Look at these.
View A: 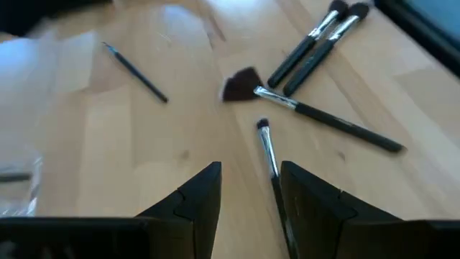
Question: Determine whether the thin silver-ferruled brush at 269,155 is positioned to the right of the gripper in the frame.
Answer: yes

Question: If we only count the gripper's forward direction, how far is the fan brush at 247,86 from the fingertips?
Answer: 131 mm

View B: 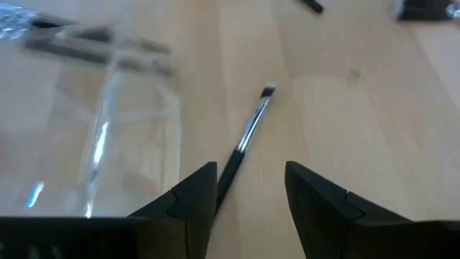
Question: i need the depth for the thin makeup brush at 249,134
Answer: 159 mm

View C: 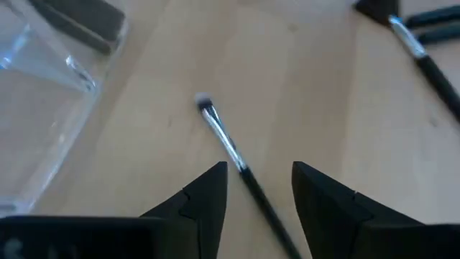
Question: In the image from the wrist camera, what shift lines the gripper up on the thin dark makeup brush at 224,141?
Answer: left 15 mm / up 2 mm

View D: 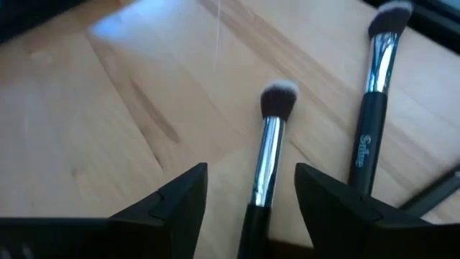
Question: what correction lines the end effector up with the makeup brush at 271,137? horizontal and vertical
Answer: right 12 mm / up 9 mm

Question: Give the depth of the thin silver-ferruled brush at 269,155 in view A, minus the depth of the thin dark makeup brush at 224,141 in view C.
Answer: 42 mm

